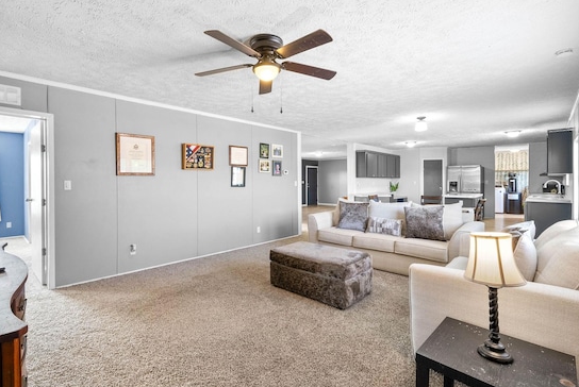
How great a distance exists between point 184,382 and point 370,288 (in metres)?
2.10

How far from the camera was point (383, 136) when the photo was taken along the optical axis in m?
7.59

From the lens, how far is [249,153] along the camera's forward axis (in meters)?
5.48

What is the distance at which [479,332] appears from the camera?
5.44ft

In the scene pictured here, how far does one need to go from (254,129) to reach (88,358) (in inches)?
170

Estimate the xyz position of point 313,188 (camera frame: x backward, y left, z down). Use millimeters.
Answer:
(-13677, -1050, -246)

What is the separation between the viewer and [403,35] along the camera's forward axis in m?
2.31

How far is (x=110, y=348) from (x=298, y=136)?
17.1ft

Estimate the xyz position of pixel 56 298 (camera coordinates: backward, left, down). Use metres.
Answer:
(-3.05, 2.46, 1.10)

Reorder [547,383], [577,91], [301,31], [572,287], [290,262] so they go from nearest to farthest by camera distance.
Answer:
[547,383]
[572,287]
[301,31]
[290,262]
[577,91]

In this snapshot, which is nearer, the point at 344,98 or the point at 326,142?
the point at 344,98

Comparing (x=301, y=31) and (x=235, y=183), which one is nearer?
(x=301, y=31)

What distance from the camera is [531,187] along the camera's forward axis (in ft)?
27.1

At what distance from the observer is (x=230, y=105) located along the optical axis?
428cm

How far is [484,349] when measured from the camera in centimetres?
147

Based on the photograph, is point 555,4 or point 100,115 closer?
point 555,4

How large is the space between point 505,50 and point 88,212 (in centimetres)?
465

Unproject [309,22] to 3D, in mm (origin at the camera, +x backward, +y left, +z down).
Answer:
(-2051, -134, -1206)

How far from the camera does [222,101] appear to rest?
405 centimetres

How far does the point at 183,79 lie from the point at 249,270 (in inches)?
100

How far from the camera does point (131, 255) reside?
12.9ft

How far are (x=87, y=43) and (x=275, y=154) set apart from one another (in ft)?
13.1

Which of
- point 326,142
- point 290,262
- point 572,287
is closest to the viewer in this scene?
point 572,287
